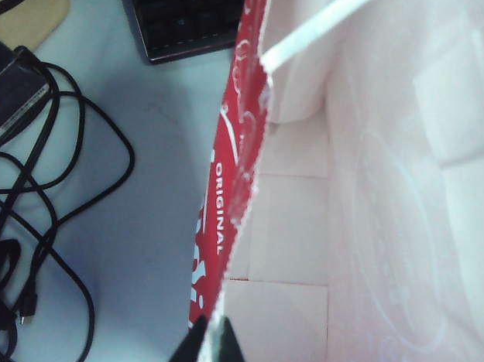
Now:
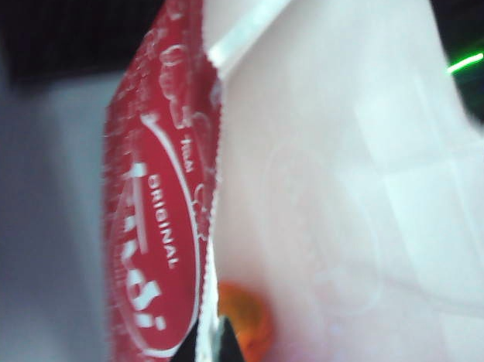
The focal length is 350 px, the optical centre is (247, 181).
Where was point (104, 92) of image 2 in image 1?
[227, 60]
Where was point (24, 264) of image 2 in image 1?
[160, 226]
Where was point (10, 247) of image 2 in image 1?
[148, 209]
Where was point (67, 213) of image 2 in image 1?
[196, 179]
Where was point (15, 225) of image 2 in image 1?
[151, 189]
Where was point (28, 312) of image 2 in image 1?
[163, 270]
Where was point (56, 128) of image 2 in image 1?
[185, 98]
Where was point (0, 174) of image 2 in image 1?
[138, 141]
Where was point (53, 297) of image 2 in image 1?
[185, 258]
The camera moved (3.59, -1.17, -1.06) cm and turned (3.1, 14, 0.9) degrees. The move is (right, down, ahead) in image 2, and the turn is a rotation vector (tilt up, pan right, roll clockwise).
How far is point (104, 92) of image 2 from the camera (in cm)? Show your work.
Match in image 1: (227, 60)
Lens distortion: small
With the camera's turn undone = (227, 60) rotated by (-3.1, -14, -0.9) degrees = (137, 77)
Disparity in x = 137 - 104 = 33 px
Pixels from centre = 137 - 247 = -110 px
Depth = (focal length * move right - pixels from centre * move ahead) / disparity = (350 * 3.59 - (-110) * (-1.06)) / 33 = (1256.5 - 116.6) / 33 = 1139.9 / 33 = 34.5 cm
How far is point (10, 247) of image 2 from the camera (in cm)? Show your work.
Match in image 1: (148, 209)
Lens distortion: small
With the camera's turn undone = (148, 209) rotated by (-3.1, -14, -0.9) degrees = (46, 235)
Disparity in x = 46 - 10 = 36 px
Pixels from centre = 46 - 247 = -201 px
Depth = (focal length * move right - pixels from centre * move ahead) / disparity = (350 * 3.59 - (-201) * (-1.06)) / 36 = (1256.5 - 213.06) / 36 = 1043.44 / 36 = 29.0 cm
